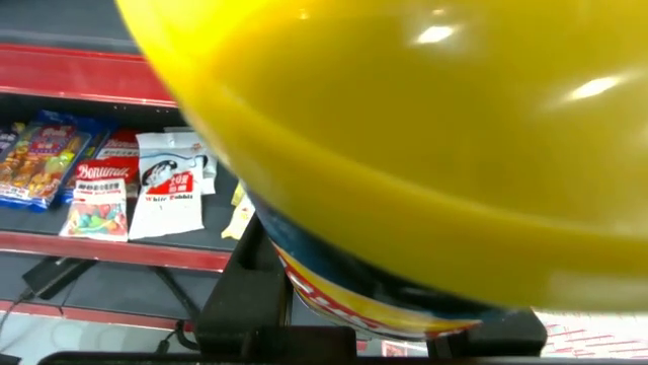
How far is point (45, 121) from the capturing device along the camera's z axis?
73.3cm

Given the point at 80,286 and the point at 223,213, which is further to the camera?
the point at 80,286

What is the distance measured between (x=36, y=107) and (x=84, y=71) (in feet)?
2.22

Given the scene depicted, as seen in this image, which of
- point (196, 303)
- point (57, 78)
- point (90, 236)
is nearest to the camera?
point (57, 78)

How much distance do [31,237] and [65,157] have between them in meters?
0.17

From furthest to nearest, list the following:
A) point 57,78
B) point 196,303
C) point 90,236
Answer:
point 196,303
point 90,236
point 57,78

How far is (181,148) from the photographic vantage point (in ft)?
2.22

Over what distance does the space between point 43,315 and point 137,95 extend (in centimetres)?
109.0

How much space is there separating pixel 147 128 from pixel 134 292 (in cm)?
50.8

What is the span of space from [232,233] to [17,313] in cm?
88.1

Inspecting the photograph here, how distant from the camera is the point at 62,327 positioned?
3.217ft

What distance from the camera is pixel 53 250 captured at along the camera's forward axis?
0.63m

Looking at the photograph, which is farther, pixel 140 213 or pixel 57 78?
pixel 140 213

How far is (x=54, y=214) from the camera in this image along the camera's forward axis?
624 millimetres

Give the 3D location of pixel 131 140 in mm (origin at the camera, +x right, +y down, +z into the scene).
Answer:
(-431, -90, 733)

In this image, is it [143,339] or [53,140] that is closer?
[53,140]

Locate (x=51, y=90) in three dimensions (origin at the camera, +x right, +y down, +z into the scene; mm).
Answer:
(-232, -76, 278)

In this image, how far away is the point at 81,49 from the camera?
26.3 cm

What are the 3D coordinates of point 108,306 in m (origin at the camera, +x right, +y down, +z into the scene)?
(-0.617, 0.360, 0.936)

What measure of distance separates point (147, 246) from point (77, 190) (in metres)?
0.18

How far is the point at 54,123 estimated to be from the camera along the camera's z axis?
728mm

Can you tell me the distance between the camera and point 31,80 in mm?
275

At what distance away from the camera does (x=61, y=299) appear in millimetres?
942
